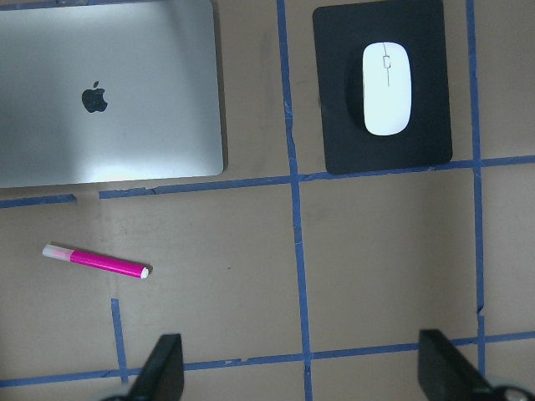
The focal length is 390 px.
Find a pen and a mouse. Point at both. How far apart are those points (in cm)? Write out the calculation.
Pen: pixel (96, 261), depth ≈ 49.4 cm
Mouse: pixel (386, 88), depth ≈ 46.9 cm
Offset across the image ≈ 41.9 cm
Depth offset = 49.4 - 46.9 = 2.5 cm
Straight-line distance = sqrt(offset across the image^2 + depth offset^2) = sqrt(41.9^2 + 2.5^2) = 42.0 cm
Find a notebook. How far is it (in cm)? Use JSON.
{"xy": [109, 93], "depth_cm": 47.9}
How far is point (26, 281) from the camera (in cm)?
50.5
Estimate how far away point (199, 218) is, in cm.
50.2
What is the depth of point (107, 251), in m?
0.504
